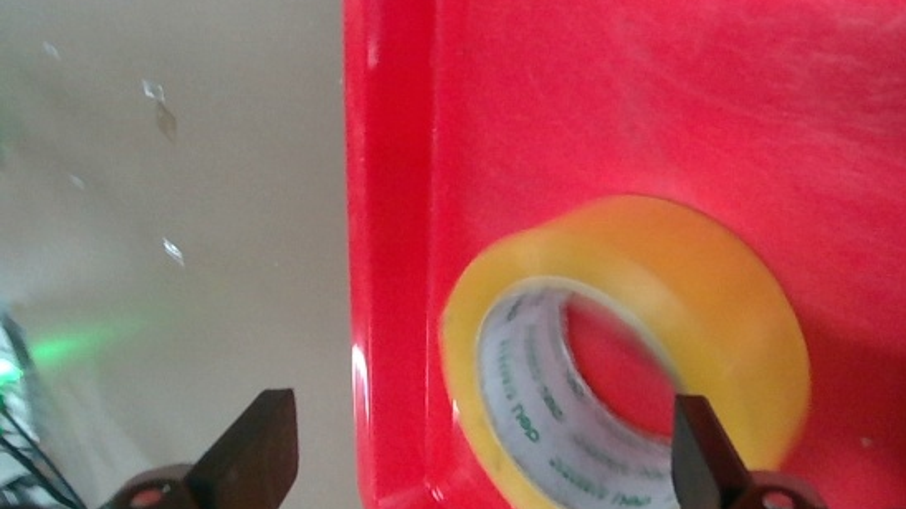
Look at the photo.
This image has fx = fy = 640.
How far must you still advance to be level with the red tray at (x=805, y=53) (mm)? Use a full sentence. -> Along the gripper's pointing direction, the red tray at (x=805, y=53) lies ahead of the fingertips by 20 millimeters.
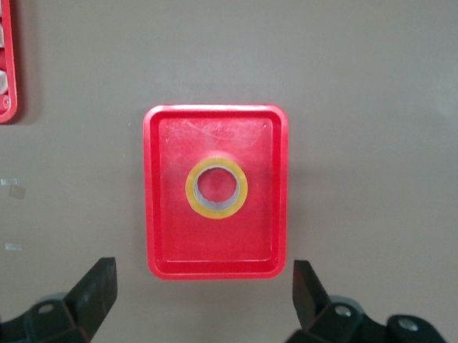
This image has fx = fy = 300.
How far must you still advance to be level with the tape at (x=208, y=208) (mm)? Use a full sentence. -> Along the gripper's pointing direction, the tape at (x=208, y=208) lies ahead of the fingertips by 371 millimeters.
